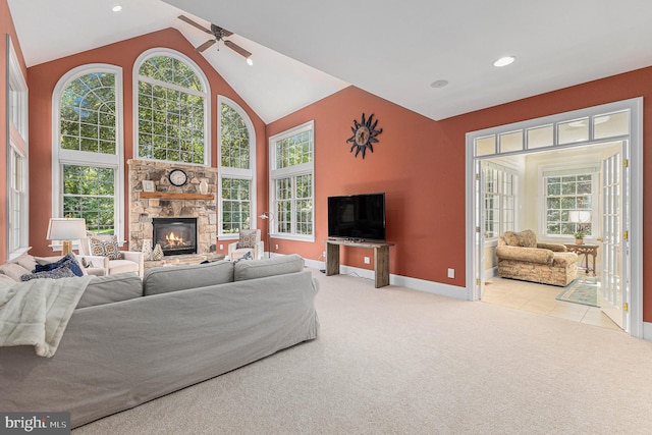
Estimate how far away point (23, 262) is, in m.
2.664
